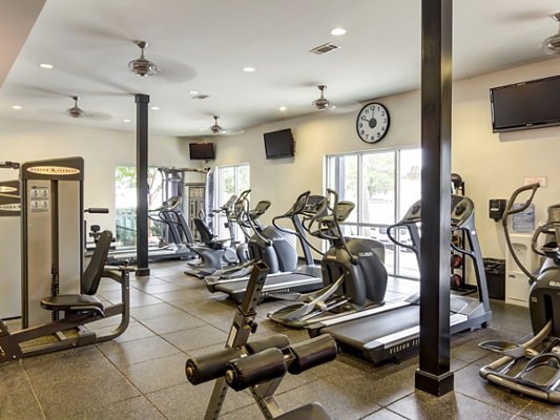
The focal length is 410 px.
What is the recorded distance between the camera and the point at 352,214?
824 centimetres

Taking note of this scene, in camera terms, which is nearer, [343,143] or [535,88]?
[535,88]

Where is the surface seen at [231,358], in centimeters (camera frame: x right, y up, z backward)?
(-18, -54, -151)

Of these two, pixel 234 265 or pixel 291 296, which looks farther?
pixel 234 265

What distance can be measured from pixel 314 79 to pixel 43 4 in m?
3.70

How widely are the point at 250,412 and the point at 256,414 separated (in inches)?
2.0

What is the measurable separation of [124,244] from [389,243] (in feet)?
23.7

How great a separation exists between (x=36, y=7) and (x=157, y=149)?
26.9 feet

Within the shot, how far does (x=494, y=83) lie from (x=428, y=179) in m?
3.84

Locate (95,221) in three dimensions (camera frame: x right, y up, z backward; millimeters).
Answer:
(-4559, -272, -10256)

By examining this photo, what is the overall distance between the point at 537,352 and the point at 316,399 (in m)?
1.86

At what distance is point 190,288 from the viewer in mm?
6462

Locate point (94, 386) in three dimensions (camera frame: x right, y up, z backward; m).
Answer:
(-1.38, -1.32, -3.09)

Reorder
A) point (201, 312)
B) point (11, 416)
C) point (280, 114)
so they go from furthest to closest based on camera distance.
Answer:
point (280, 114) → point (201, 312) → point (11, 416)

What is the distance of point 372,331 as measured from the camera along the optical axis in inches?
146

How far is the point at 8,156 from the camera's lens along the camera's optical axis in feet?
31.0

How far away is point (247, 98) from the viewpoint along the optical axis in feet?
24.6

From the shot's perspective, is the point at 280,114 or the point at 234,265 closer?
the point at 234,265

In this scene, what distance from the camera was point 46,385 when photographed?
311cm

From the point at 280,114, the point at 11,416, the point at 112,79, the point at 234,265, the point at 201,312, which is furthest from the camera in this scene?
the point at 280,114

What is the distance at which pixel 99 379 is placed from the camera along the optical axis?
3.21 meters

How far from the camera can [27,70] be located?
19.4 ft

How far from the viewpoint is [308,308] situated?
15.0 ft
